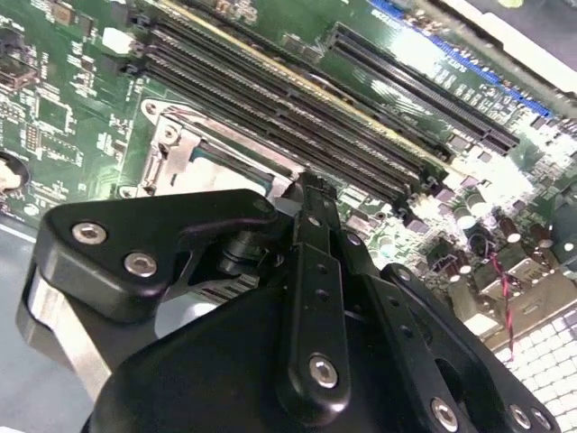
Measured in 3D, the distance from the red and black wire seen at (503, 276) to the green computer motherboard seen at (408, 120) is 3.4 inches.
